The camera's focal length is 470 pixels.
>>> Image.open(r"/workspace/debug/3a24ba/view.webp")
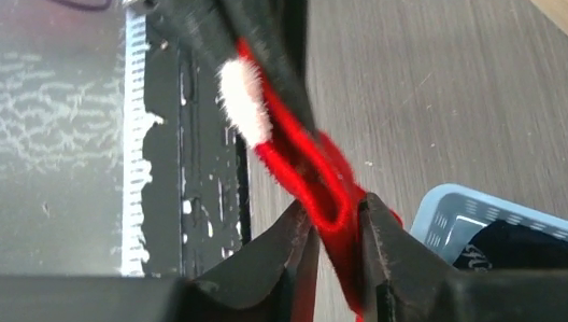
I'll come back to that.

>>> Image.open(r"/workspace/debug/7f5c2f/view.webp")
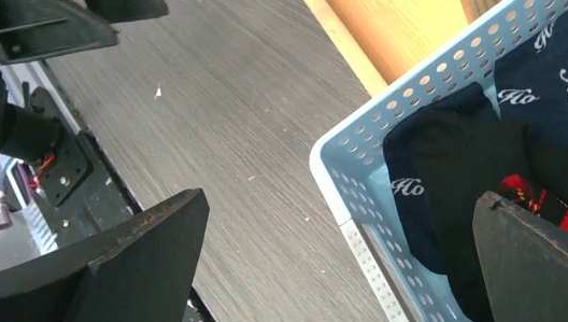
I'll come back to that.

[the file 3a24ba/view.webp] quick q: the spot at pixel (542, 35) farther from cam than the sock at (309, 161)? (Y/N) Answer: Y
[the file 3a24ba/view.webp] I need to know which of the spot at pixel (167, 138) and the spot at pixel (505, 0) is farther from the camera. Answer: Seen from the camera, of the spot at pixel (167, 138) and the spot at pixel (505, 0) the further one is the spot at pixel (167, 138).
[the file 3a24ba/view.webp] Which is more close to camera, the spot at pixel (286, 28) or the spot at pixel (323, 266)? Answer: In the depth comparison of the spot at pixel (286, 28) and the spot at pixel (323, 266), the closer one is the spot at pixel (286, 28).
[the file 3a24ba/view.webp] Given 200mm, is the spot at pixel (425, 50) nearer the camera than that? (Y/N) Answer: N
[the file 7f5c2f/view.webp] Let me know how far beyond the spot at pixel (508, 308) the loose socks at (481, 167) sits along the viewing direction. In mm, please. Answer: The distance from the camera to the loose socks at (481, 167) exceeds that to the spot at pixel (508, 308) by 200mm.
